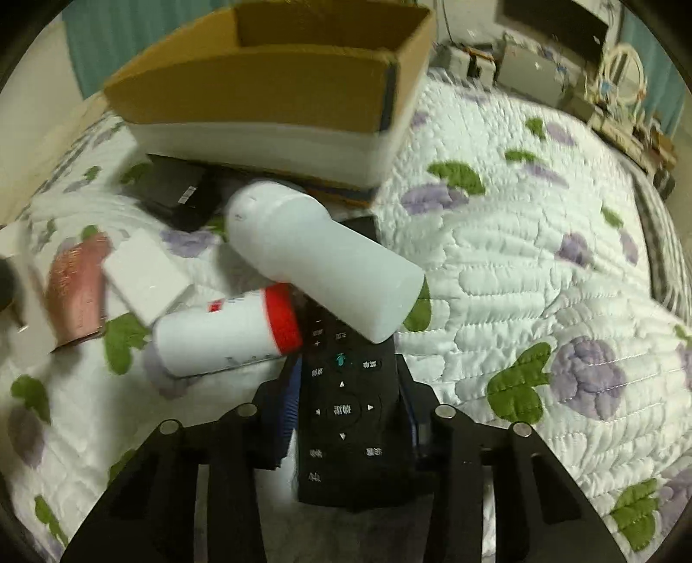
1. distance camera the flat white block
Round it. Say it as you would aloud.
twelve centimetres
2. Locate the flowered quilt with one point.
<540, 282>
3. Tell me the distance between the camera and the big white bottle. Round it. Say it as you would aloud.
ten centimetres
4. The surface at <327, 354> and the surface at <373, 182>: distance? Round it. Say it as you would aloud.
ten centimetres
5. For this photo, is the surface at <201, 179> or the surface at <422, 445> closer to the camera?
the surface at <422, 445>
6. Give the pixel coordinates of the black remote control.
<346, 415>
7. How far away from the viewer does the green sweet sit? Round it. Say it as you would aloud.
not found
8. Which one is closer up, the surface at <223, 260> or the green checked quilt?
not in the image
